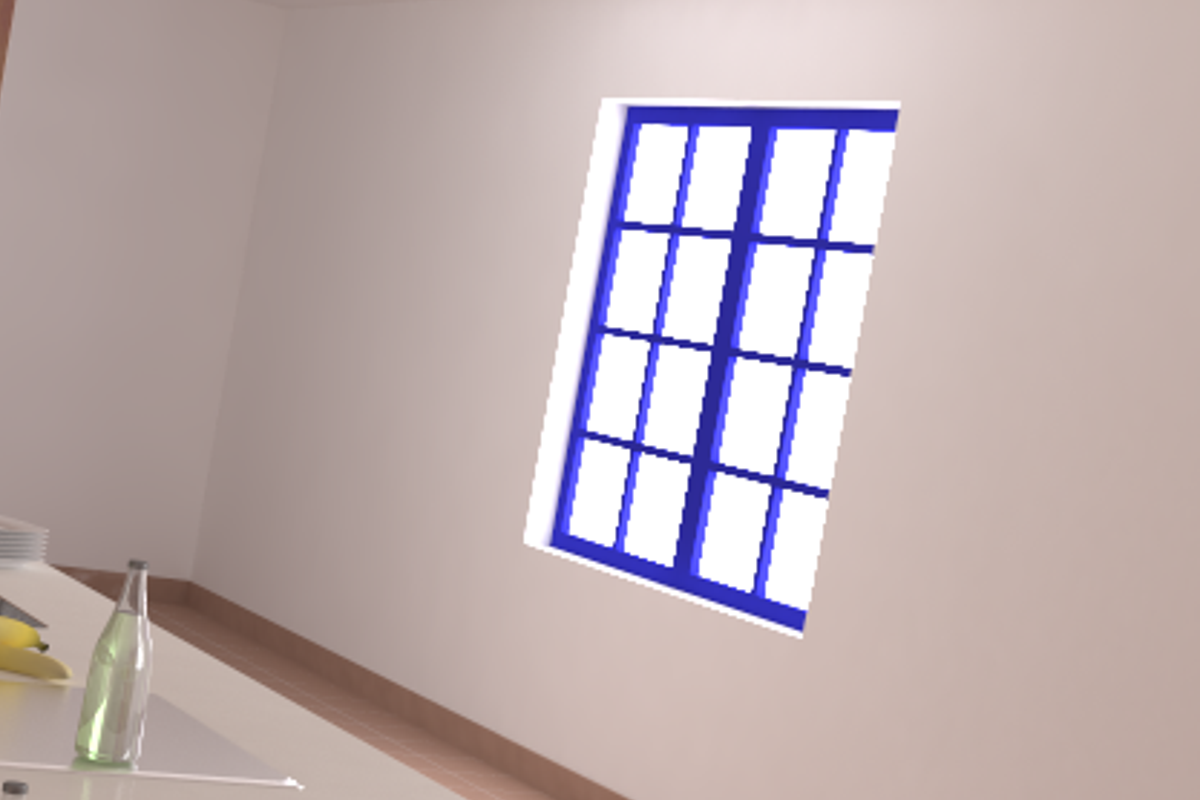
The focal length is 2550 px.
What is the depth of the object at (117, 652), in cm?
291.3
